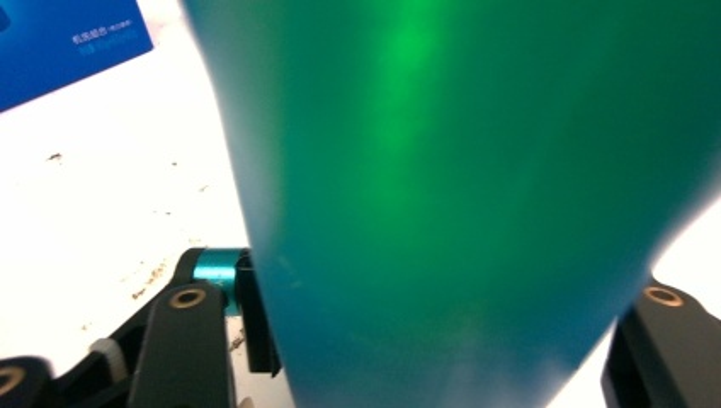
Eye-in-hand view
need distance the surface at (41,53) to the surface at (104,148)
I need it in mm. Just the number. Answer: 103
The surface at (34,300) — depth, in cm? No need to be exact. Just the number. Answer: 16
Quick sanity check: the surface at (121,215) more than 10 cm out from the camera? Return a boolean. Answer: True
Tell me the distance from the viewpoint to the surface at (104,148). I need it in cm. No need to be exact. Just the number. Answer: 24
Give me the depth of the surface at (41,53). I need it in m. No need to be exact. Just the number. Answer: 0.27
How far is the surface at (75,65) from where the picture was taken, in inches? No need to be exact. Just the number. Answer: 11
